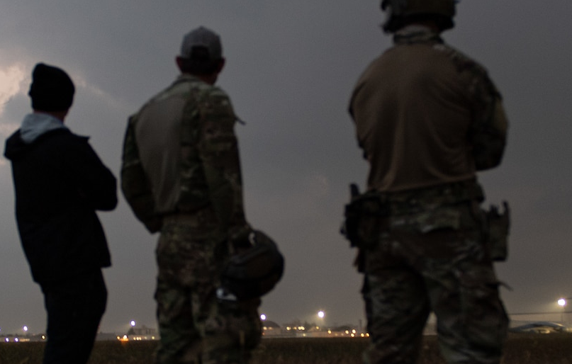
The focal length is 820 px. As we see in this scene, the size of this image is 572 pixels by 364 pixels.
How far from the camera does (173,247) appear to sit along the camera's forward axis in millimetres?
5125

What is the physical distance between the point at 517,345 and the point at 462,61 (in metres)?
13.9

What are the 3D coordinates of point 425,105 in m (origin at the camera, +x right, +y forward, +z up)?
(0.69, 4.38, 0.39)

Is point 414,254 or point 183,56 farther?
point 183,56

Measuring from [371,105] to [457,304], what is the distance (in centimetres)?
113

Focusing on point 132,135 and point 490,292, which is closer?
point 490,292

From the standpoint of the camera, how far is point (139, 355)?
13.8m

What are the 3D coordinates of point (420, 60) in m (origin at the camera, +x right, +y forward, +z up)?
(0.68, 4.46, 0.64)

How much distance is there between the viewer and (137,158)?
548 cm

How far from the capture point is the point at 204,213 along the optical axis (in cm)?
511

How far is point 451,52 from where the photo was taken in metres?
4.46

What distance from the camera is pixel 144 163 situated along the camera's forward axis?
5352 mm

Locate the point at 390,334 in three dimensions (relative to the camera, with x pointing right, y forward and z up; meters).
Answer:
(0.52, 4.48, -0.80)

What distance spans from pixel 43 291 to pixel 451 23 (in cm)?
310

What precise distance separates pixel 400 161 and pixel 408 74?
466 mm

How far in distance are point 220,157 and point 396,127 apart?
1.06 metres

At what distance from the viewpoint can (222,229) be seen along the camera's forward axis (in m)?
5.03

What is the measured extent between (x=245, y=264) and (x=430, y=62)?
149 centimetres

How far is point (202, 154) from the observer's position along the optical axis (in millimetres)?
4896

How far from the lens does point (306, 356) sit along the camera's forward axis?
1308 centimetres
